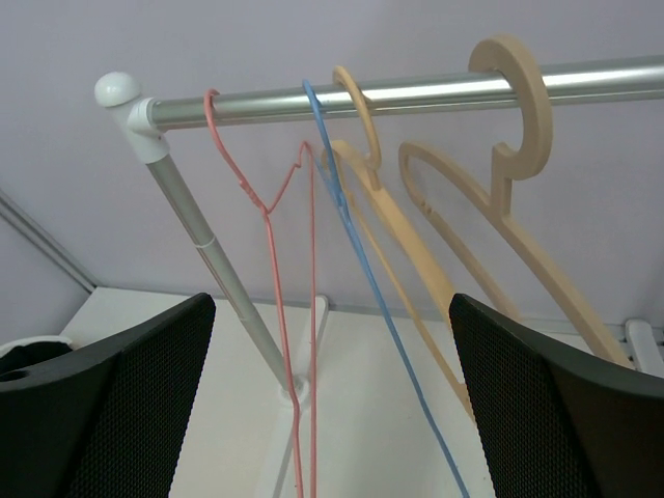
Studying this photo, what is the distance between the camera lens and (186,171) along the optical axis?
0.62 meters

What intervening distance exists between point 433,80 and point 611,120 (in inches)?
11.45

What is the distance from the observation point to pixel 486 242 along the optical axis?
0.57 m

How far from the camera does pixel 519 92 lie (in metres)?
0.21

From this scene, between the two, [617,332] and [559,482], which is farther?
[617,332]

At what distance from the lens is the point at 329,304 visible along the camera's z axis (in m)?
0.78

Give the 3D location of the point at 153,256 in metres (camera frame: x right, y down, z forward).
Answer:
(-0.381, 0.010, 0.838)

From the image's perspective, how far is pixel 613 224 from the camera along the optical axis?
0.49 metres

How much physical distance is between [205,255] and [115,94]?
163 millimetres

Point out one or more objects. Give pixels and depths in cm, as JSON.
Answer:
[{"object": "rail", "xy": [415, 93], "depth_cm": 22.5}]

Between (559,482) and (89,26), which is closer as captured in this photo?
(559,482)

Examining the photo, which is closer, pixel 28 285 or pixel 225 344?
pixel 225 344

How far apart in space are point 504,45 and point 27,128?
72.8cm

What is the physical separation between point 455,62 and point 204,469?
0.66 metres

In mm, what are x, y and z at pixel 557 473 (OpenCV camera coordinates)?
(44, 44, 80)

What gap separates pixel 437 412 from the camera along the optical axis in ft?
1.97

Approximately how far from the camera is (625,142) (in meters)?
0.42

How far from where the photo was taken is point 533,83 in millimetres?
197
